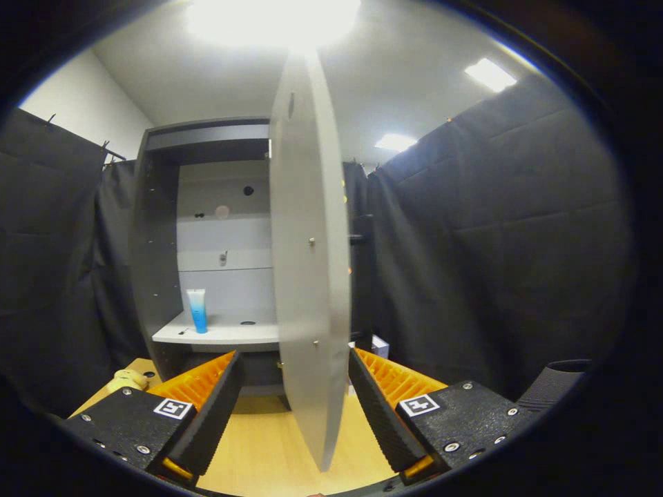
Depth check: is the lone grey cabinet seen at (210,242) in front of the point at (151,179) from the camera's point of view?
No

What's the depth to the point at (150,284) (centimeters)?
Approx. 42.9 cm

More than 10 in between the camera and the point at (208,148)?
Yes

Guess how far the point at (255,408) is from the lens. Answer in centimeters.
Approx. 46.7 cm

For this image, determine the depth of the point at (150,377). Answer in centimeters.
Approx. 45.8 cm

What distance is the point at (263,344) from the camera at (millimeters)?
Approx. 672 mm

